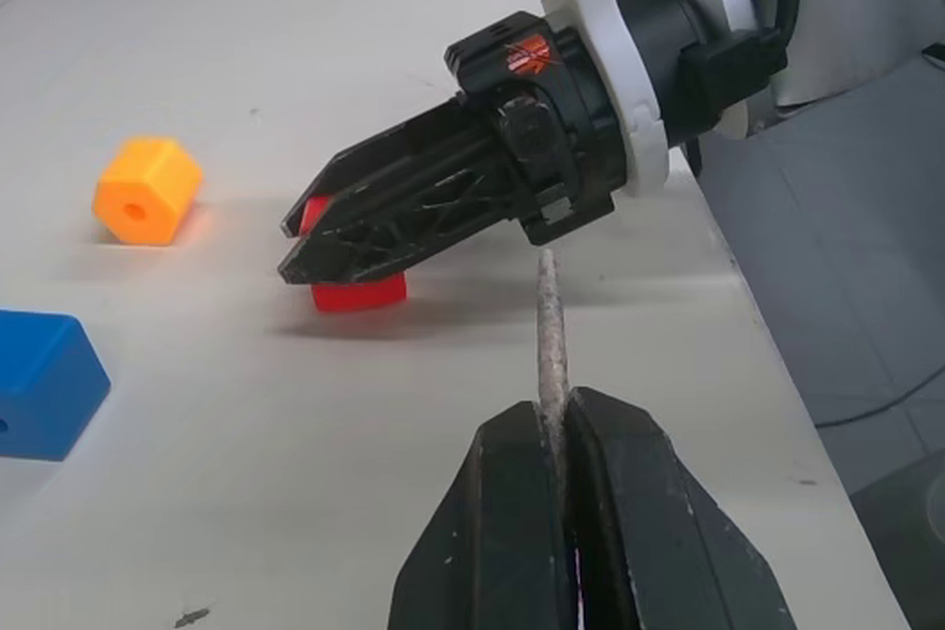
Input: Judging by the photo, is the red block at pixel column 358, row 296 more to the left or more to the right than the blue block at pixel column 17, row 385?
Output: right
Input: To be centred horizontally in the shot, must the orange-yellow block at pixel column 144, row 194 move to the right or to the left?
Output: right
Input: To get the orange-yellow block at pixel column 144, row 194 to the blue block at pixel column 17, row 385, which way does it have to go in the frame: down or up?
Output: down
